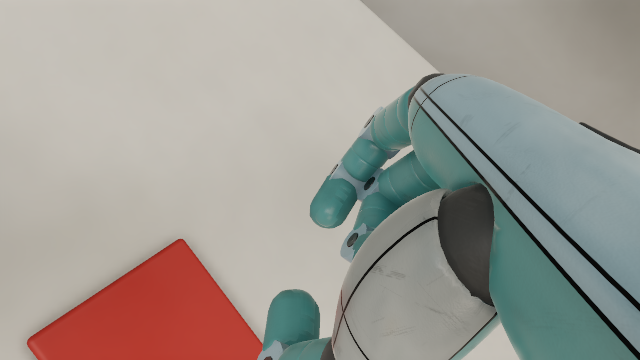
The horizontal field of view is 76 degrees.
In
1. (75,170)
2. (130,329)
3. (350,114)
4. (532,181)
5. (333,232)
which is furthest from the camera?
(350,114)

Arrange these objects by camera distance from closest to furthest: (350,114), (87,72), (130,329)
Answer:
1. (130,329)
2. (87,72)
3. (350,114)

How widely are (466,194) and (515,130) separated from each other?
1.8 centimetres

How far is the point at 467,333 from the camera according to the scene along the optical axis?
8.8 centimetres

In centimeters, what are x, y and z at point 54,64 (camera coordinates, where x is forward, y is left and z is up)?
(25.4, 16.5, 7.2)

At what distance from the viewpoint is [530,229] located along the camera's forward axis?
0.233 ft

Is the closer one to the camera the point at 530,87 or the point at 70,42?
the point at 70,42

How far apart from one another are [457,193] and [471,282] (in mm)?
20

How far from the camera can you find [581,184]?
0.070m

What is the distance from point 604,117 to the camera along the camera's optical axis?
137.3 cm

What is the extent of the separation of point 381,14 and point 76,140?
1.255 metres

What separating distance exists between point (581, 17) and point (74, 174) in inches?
53.98

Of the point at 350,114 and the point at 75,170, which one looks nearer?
the point at 75,170

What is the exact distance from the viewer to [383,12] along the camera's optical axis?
4.356ft

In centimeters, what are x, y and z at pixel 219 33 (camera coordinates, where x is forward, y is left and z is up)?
(34.5, 8.5, 12.3)

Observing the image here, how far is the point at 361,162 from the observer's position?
19.7 centimetres

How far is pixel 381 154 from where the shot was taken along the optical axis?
19.6 cm

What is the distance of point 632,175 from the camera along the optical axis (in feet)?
0.223

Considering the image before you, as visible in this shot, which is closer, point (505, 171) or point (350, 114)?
point (505, 171)

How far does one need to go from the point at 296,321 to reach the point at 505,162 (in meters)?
0.102

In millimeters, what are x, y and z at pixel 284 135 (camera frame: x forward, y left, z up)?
(339, 29, 37)

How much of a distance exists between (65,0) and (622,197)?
1.081 feet

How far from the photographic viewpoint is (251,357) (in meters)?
0.242
